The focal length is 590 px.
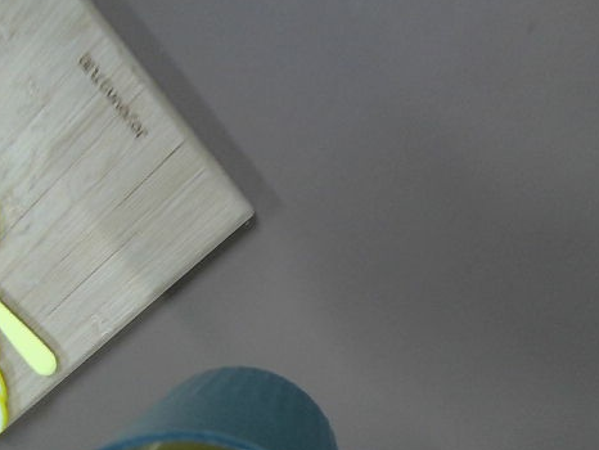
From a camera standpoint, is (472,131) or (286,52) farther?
(286,52)

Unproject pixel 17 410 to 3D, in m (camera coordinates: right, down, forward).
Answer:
(-0.224, 0.147, 0.467)

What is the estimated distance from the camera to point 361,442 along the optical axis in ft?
1.30

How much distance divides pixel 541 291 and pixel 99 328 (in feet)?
0.99

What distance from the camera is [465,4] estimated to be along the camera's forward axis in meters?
0.34

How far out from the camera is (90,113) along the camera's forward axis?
1.331 ft

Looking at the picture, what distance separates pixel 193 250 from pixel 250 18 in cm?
15.3

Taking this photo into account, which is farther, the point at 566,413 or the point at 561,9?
the point at 566,413

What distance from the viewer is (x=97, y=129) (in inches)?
15.99

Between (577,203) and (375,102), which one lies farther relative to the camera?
(375,102)

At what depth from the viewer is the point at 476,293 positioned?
0.36m

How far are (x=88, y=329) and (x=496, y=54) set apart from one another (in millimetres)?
331

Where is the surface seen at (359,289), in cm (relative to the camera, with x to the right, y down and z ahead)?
(3.8, 4.2, 38.1)

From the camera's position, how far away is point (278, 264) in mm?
396

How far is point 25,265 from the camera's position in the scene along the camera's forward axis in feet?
1.45

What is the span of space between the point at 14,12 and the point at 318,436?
0.37 meters

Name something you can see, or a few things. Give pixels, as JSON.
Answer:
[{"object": "cup", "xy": [207, 446]}]

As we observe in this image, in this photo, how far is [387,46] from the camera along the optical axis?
35.4cm
